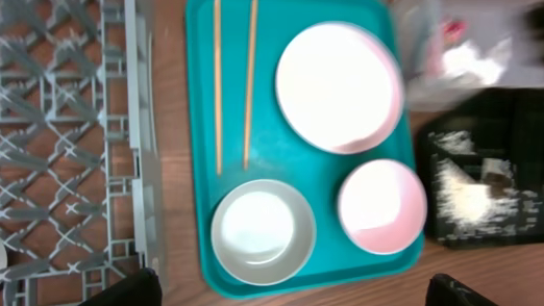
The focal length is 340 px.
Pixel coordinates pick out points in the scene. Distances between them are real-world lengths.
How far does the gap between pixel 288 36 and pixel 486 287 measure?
1.570 feet

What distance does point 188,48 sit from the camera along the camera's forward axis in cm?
43.9

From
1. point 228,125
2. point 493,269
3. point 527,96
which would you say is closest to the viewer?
point 527,96

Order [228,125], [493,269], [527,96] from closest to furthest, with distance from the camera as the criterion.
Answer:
1. [527,96]
2. [228,125]
3. [493,269]

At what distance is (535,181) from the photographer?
203 millimetres

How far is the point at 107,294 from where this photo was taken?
3.02 inches

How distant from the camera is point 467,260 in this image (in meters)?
0.486

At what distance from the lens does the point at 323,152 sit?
46.4 cm

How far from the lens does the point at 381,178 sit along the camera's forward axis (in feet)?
1.495

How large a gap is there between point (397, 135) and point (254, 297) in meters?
0.299

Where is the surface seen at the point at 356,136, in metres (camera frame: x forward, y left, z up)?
(0.474, -0.121, 0.023)

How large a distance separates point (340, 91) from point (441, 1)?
0.239 m

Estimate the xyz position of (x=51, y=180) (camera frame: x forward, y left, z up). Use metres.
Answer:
(0.389, 0.244, -0.031)

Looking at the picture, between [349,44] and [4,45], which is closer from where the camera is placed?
[4,45]

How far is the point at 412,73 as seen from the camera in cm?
48.7

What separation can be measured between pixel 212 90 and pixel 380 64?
24.8 centimetres

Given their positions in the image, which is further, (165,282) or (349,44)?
(349,44)

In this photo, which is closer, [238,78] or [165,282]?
[165,282]

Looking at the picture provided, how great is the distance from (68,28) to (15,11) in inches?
1.91

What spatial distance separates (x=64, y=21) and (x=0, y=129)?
14.2 cm

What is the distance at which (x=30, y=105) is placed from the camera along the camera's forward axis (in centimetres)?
35.7

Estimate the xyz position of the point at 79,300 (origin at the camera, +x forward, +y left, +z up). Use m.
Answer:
(0.372, 0.208, -0.160)

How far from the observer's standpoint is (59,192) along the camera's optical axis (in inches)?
14.47
